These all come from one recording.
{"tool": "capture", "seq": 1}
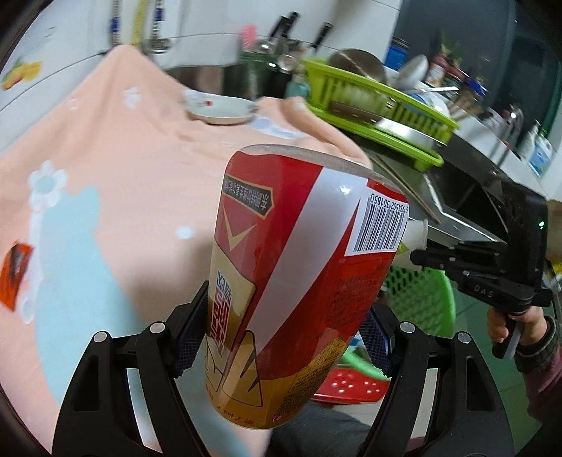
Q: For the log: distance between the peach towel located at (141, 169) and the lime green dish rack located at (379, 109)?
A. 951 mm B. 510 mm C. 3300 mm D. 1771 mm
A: B
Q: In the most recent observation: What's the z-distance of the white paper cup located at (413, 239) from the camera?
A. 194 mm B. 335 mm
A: A
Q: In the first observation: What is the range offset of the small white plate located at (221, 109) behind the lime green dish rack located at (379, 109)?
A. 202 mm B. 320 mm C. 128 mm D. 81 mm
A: D
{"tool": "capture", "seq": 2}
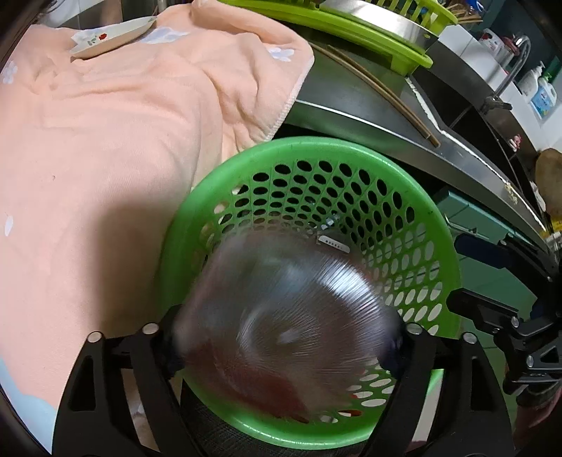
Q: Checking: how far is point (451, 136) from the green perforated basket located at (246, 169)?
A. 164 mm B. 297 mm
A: B
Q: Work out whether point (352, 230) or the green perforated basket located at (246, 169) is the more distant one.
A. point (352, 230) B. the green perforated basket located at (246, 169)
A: A
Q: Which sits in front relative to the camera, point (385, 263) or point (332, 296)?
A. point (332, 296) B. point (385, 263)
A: A
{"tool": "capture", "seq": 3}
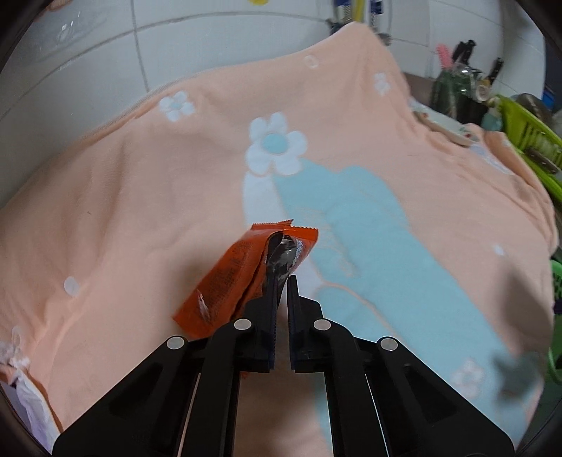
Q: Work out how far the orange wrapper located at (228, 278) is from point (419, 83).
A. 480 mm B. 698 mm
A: B
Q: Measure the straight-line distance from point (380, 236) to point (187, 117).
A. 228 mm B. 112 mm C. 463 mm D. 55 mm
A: A
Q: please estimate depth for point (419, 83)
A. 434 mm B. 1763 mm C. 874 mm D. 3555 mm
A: A
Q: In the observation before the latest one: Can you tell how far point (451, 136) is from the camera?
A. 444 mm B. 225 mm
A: B
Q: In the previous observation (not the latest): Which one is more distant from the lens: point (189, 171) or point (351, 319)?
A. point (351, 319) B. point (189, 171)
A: B
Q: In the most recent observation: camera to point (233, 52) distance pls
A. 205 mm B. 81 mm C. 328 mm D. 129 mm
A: A
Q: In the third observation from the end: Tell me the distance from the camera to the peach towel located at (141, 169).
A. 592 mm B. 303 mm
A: B
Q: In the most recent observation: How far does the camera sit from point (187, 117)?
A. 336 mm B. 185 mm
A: B
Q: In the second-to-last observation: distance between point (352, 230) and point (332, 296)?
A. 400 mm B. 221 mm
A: B
